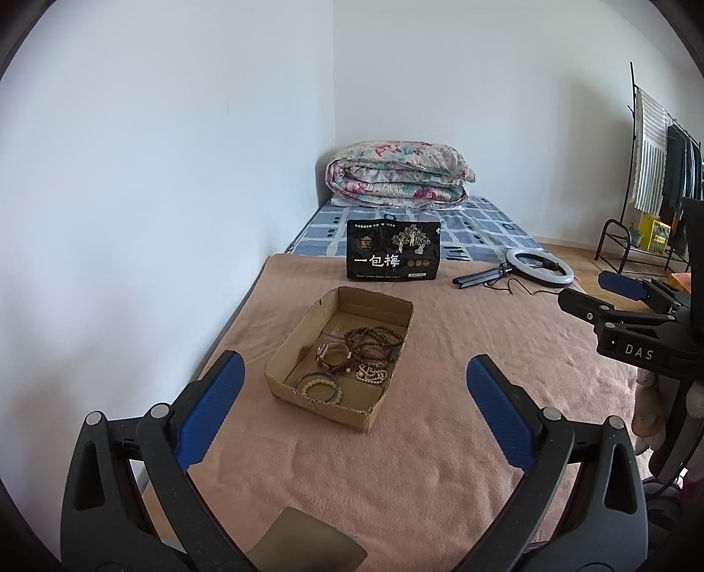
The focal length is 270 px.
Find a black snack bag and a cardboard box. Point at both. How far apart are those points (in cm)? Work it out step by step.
Black snack bag: at (385, 249), depth ≈ 64.9 cm
Cardboard box: at (346, 308), depth ≈ 56.0 cm
Offset in the image plane ≈ 16.1 cm
Depth offset = 64.9 − 56.0 = 8.9 cm
Distance = √(offset in the image plane² + depth offset²) = √(16.1² + 8.9²) = 18.4 cm
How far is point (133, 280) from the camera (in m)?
0.284
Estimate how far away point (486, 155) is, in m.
1.505
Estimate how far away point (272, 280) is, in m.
0.675
